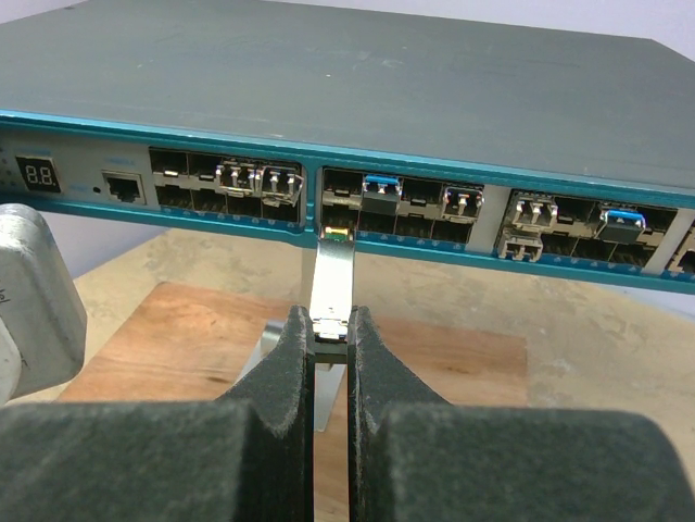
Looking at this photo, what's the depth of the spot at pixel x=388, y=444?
That's 38 millimetres.

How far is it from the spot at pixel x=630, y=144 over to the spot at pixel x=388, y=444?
Around 197 millimetres, point to point.

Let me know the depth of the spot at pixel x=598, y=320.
Close to 513 millimetres.

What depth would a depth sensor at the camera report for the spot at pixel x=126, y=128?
164 millimetres, roughly.

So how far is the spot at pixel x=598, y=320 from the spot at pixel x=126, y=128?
Roughly 506 millimetres in a straight line.

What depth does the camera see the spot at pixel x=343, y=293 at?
About 146 millimetres from the camera.

